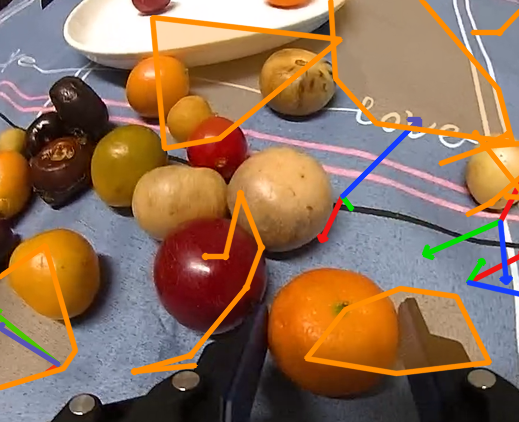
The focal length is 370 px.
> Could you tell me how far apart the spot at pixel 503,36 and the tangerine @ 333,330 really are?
Somewhere around 0.312 m.
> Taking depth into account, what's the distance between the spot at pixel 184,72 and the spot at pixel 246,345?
Around 0.165 m, point to point.
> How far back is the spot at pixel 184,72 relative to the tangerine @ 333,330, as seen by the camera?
That's about 0.104 m.
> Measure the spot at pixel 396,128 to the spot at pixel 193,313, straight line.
0.152 m or so.
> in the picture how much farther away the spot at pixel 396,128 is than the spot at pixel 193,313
Approximately 0.079 m.
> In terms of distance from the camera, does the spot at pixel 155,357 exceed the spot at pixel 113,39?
no
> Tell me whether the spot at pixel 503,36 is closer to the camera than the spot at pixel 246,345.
no
